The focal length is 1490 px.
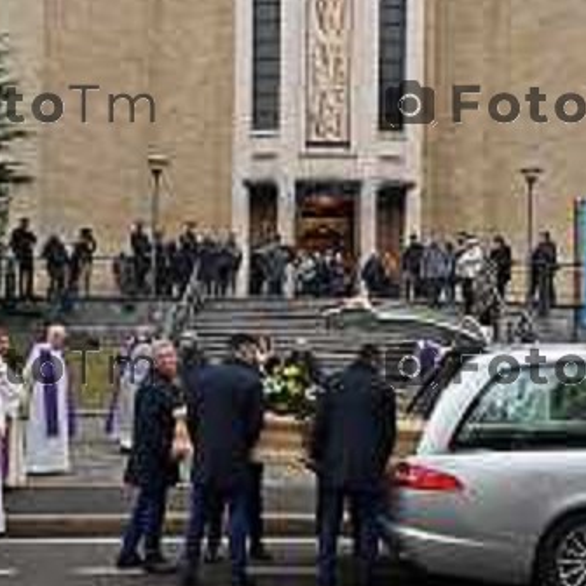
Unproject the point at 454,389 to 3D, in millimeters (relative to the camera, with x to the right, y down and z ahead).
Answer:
(1040, 624, 9612)

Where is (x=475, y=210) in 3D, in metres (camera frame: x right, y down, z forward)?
(5.28, -2.40, 43.31)

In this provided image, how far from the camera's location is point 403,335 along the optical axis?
69.1 feet

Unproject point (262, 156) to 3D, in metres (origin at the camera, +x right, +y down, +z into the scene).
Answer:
(-0.87, -3.91, 42.78)

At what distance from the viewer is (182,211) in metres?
42.9

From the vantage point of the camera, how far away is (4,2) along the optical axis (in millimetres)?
40927

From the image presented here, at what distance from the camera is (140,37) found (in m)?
42.6

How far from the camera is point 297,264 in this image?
33.3 m

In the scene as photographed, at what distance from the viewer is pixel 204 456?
1018cm

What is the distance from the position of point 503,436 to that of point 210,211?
3417cm

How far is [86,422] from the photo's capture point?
2008cm

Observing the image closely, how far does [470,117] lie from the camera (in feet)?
145

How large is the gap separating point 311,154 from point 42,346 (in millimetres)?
27188

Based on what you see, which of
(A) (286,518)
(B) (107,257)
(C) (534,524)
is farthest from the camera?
(B) (107,257)

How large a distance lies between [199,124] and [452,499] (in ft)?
114

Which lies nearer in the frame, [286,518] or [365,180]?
[286,518]

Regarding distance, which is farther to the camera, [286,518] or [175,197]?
[175,197]

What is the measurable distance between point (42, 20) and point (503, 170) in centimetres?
1365

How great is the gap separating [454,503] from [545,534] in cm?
58

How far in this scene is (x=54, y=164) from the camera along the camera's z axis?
4099 cm

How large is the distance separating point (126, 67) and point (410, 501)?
34.5 metres

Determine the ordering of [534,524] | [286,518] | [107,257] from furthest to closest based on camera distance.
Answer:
[107,257] > [286,518] > [534,524]
